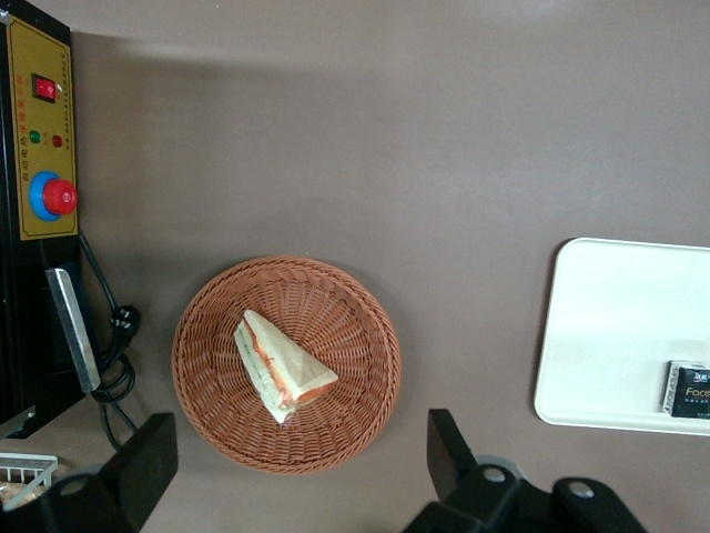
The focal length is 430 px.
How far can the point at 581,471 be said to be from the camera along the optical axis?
622 mm

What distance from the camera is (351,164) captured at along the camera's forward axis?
55.8cm

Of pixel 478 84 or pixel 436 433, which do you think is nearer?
pixel 436 433

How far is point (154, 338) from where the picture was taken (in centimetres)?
59.7

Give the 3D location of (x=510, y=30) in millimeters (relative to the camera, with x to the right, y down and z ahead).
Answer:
(189, -299, 529)

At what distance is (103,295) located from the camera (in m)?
0.586

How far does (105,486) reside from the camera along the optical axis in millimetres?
106

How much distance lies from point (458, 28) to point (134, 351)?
606mm

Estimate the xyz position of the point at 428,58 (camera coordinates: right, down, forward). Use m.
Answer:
(0.088, -0.268, 0.536)

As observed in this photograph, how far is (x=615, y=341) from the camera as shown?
0.590 m

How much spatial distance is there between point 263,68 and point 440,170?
0.852ft

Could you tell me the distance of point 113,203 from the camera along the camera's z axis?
569 mm

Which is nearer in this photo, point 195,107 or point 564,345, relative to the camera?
point 195,107

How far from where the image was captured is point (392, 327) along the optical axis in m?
0.540

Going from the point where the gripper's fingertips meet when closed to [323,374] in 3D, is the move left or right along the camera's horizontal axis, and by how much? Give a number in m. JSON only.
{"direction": "left", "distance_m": 0.032}

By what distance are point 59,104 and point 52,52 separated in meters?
0.056

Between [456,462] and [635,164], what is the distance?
1.907 ft

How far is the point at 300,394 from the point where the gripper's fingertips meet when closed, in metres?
0.335

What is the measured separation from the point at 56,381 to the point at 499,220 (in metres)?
0.596

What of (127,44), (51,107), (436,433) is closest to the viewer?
(436,433)

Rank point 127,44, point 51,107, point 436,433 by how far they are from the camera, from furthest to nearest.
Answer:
point 127,44, point 51,107, point 436,433

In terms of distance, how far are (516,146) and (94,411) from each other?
688 millimetres

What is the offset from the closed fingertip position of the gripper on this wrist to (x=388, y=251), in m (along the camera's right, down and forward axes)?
(0.053, -0.080, 0.412)

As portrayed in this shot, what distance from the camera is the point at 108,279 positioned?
58.5 cm

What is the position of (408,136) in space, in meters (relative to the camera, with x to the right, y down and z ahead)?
(0.065, -0.175, 0.551)

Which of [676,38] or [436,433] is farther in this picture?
[676,38]

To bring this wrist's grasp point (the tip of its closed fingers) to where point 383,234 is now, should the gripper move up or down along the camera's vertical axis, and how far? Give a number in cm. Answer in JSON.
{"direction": "up", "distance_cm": 10.2}
